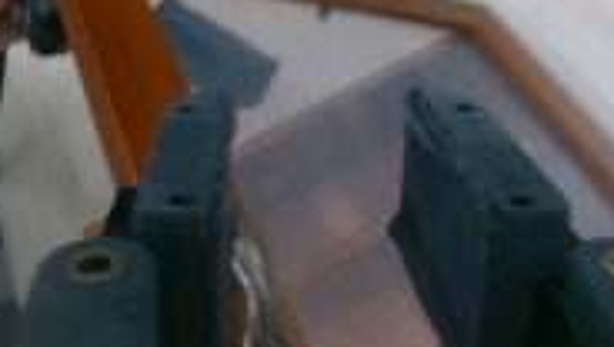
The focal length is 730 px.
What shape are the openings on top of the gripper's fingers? Round
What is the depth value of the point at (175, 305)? about 7.8cm
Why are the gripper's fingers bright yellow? They aren't yellow; they're dark blue-grey.
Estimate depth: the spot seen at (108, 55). about 17.7cm
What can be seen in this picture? Two dark gripper fingers, an orange-brown panel, a clear sheet-like surface, a brown edge strip and a blue-grey flat piece
